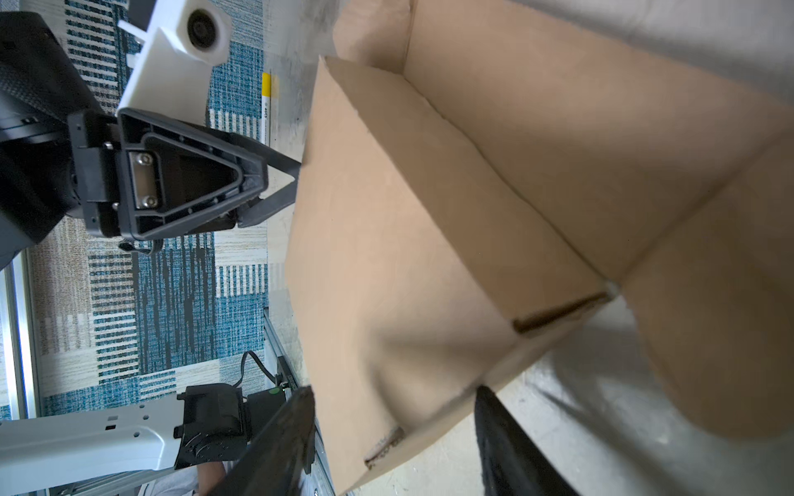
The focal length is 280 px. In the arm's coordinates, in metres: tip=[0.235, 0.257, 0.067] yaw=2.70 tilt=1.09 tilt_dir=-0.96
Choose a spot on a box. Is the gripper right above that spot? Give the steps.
Box: at (387, 257)
Going straight down, the gripper lands at: (389, 404)
Gap right in the picture ≈ -0.002 m
Gap up in the picture ≈ 0.046 m
Picture right, in the arm's axes = (cos(yaw), sin(yaw)) = (cos(2.70), sin(2.70)) = (-0.904, 0.427)
Picture up, in the arm's axes = (-sin(yaw), cos(yaw)) = (-0.427, -0.904)
Move = gap right × picture right + gap up × picture up = -0.002 × (-0.904, 0.427) + 0.046 × (-0.427, -0.904) = (-0.018, -0.042) m
New position = tip + move = (0.235, 0.257) + (-0.018, -0.042) = (0.217, 0.215) m
Distance to move = √((-0.018)² + (-0.042)²) = 0.046 m
Lined up (within 0.02 m)? 0.046 ≥ 0.02, so no
